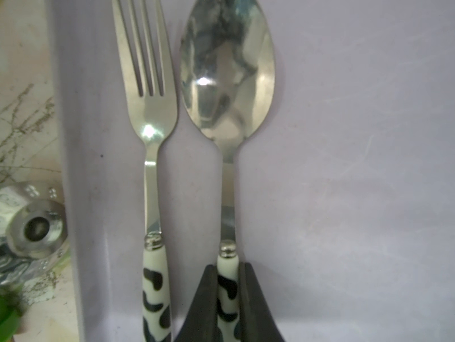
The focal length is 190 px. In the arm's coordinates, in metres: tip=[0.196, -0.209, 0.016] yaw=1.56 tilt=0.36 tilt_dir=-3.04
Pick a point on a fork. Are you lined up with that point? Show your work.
Fork: pixel (152, 105)
Spot straight below the gripper: (228, 275)
Offset right in the image ≈ -0.034 m
Offset up in the image ≈ 0.078 m
Image right, in the arm's axes = (cos(yaw), sin(yaw)) = (cos(1.56), sin(1.56)) = (0.011, 1.000)
Image up, in the arm's axes = (-sin(yaw), cos(yaw)) = (-1.000, 0.011)
Move = offset right × image right + offset up × image up = -0.034 × (0.011, 1.000) + 0.078 × (-1.000, 0.011) = (-0.078, -0.033) m
Target = tip + move = (0.196, -0.209) + (-0.078, -0.033) = (0.118, -0.242) m
Length of the move = √((-0.078)² + (-0.033)²) = 0.085 m
Lined up (within 0.02 m)? 0.085 ≥ 0.02, so no
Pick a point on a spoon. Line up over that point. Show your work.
Spoon: pixel (234, 97)
Spot straight below the gripper: (228, 275)
Offset right in the image ≈ 0.003 m
Offset up in the image ≈ 0.079 m
Image right, in the arm's axes = (cos(yaw), sin(yaw)) = (cos(1.56), sin(1.56)) = (0.011, 1.000)
Image up, in the arm's axes = (-sin(yaw), cos(yaw)) = (-1.000, 0.011)
Move = offset right × image right + offset up × image up = 0.003 × (0.011, 1.000) + 0.079 × (-1.000, 0.011) = (-0.079, 0.004) m
Target = tip + move = (0.196, -0.209) + (-0.079, 0.004) = (0.117, -0.205) m
Length of the move = √((-0.079)² + 0.004²) = 0.079 m
Lined up before moving (within 0.02 m)? 0.079 ≥ 0.02, so no
